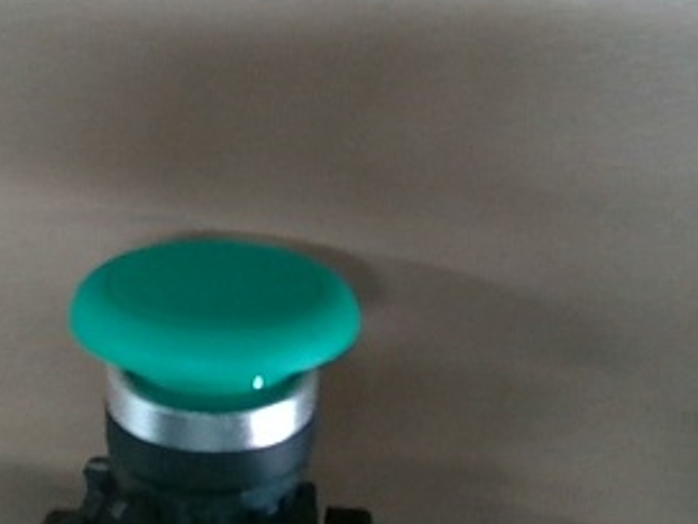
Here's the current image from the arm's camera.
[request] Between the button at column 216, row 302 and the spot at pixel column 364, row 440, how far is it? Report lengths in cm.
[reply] 4.9 cm
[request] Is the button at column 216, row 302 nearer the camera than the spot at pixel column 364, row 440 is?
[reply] yes
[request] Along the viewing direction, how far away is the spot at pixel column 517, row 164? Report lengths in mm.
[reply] 153 mm
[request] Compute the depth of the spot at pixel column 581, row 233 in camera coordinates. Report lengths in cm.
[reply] 15.5 cm
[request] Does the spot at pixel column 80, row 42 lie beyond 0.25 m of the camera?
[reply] no
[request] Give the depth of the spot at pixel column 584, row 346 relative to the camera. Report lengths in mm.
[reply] 160 mm
